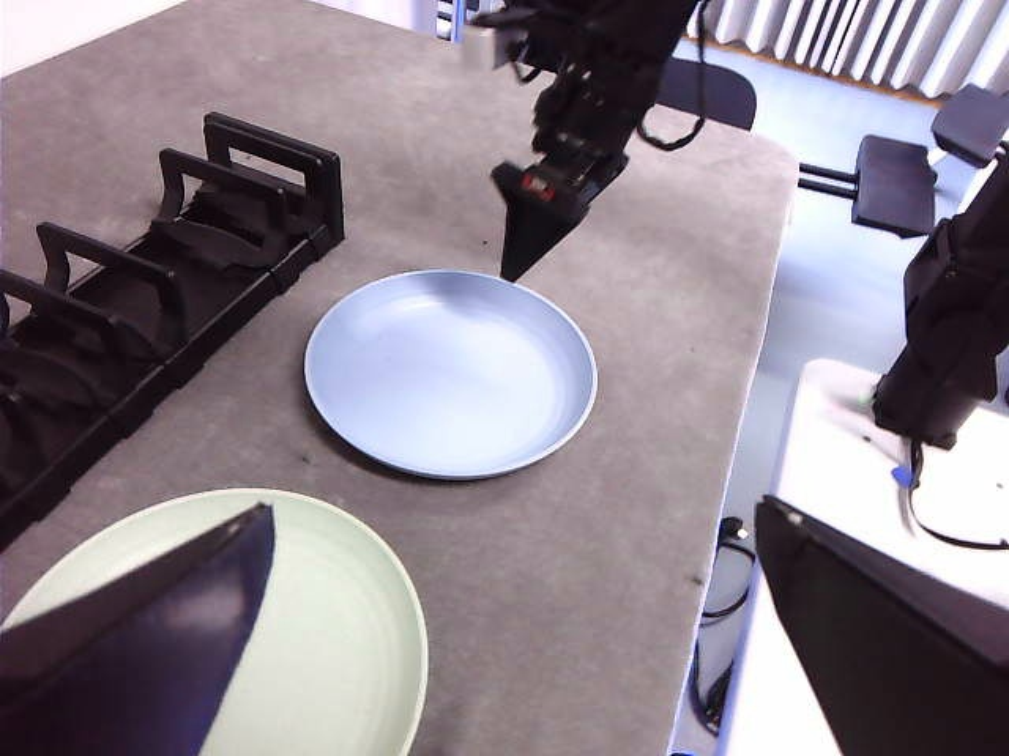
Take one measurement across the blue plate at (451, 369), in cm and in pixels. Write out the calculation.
True size ≈ 20.3 cm
Opposite edges: (303, 374), (596, 374)
Size in pixels = 596 − 303 = 293 px
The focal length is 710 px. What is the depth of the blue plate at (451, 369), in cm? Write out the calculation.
Distance = focal length × true size ÷ size in pixels = 710 × 20.3 ÷ 293 = 49.2 cm
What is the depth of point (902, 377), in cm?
50.8
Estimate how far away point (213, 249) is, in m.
0.552
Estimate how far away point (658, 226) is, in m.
0.686
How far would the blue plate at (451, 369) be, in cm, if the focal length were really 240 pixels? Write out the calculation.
Distance = focal length × true size ÷ size in pixels = 240 × 20.3 ÷ 293 = 16.6 cm
